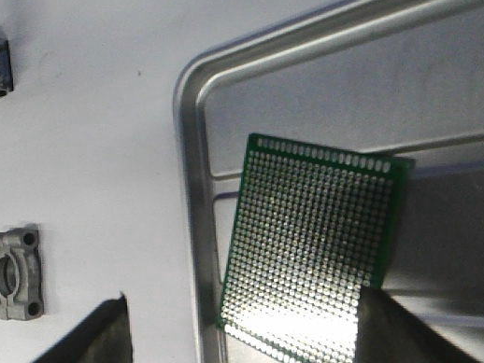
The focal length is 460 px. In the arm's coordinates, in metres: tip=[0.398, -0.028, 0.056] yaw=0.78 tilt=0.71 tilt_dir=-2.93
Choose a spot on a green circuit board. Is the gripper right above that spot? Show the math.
Green circuit board: at (318, 208)
Going straight down, the gripper lands at: (329, 295)
Offset right in the image ≈ -0.003 m
Offset up in the image ≈ 0.030 m
Image right, in the arm's axes = (cos(yaw), sin(yaw)) = (cos(0.78), sin(0.78)) = (0.711, 0.703)
Image up, in the arm's axes = (-sin(yaw), cos(yaw)) = (-0.703, 0.711)
Move = offset right * image right + offset up * image up = -0.003 * (0.711, 0.703) + 0.030 * (-0.703, 0.711) = (-0.023, 0.019) m
New position = tip + move = (0.398, -0.028) + (-0.023, 0.019) = (0.375, -0.009) m
Length of the move = sqrt((-0.023)^2 + 0.019^2) = 0.030 m
Lined up (within 0.02 m)? 0.030 >= 0.02, so no
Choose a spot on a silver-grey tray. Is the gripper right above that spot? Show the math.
Silver-grey tray: at (421, 76)
Going straight down, the gripper lands at: (329, 295)
Offset right in the image ≈ 0.031 m
Offset up in the image ≈ 0.069 m
Image right, in the arm's axes = (cos(yaw), sin(yaw)) = (cos(0.78), sin(0.78)) = (0.711, 0.703)
Image up, in the arm's axes = (-sin(yaw), cos(yaw)) = (-0.703, 0.711)
Move = offset right * image right + offset up * image up = 0.031 * (0.711, 0.703) + 0.069 * (-0.703, 0.711) = (-0.026, 0.071) m
New position = tip + move = (0.398, -0.028) + (-0.026, 0.071) = (0.372, 0.043) m
Length of the move = sqrt((-0.026)^2 + 0.071^2) = 0.076 m
Lined up (within 0.02 m)? 0.076 >= 0.02, so no
